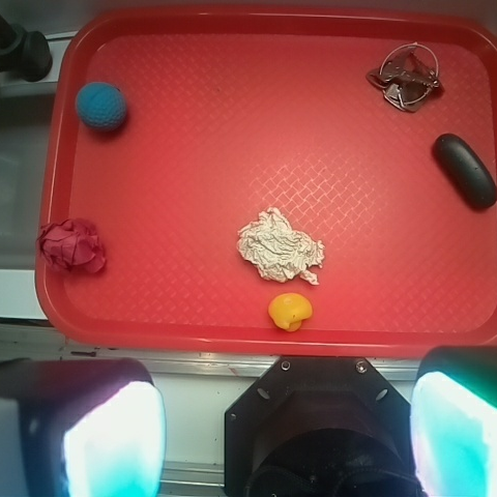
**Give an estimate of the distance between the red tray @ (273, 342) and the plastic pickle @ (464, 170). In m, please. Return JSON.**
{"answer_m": 0.209}

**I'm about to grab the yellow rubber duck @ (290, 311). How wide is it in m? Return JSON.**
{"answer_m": 0.031}

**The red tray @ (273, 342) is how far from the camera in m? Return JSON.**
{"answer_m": 0.275}

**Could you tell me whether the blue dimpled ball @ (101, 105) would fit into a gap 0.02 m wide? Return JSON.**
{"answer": false}

